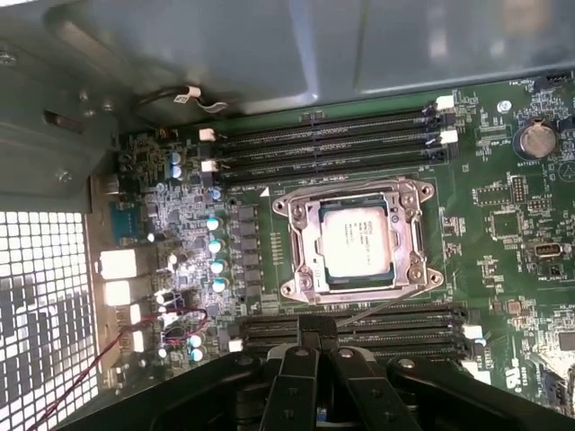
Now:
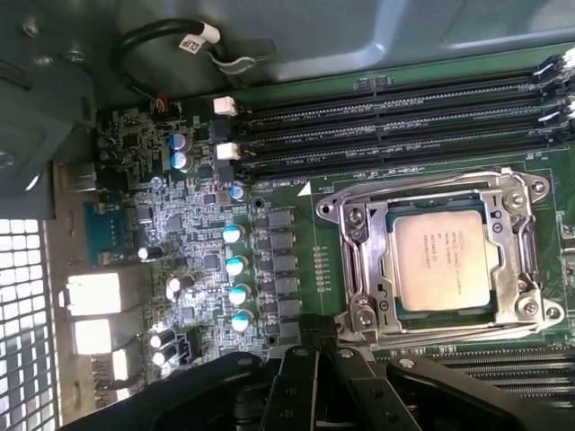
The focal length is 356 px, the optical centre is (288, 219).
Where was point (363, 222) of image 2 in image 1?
[303, 215]
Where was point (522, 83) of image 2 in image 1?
[416, 117]
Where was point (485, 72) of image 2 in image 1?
[389, 109]
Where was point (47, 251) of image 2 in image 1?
[87, 235]
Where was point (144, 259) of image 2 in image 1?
[151, 241]
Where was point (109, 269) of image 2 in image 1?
[127, 248]
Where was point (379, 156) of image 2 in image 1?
[315, 169]
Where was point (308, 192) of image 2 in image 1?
[267, 194]
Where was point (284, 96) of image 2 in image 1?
[250, 125]
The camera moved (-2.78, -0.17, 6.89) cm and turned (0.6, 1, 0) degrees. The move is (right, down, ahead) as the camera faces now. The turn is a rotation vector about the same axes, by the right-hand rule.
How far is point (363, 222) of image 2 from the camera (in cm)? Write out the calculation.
Same point in image 1: (303, 215)
Lens distortion: small
With the camera's turn undone = (303, 215) rotated by (-0.6, -1, 0) degrees = (297, 219)
Disparity in x = 297 − 363 = -66 px
Pixels from centre = 297 − 288 = 9 px
Depth = (focal length × move right − pixels from centre × move ahead) / disparity = (356 × (-2.78) − 9 × 6.89) / (-66) = (-989.68 − 62.01) / (-66) = -1051.69 / (-66) = 15.9 cm
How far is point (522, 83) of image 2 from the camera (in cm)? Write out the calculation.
Same point in image 1: (416, 117)
Lens distortion: small
With the camera's turn undone = (416, 117) rotated by (-0.6, -1, 0) degrees = (409, 122)
Disparity in x = 409 − 522 = -113 px
Pixels from centre = 409 − 288 = 121 px
Depth = (focal length × move right − pixels from centre × move ahead) / disparity = (356 × (-2.78) − 121 × 6.89) / (-113) = (-989.68 − 833.69) / (-113) = -1823.37 / (-113) = 16.1 cm
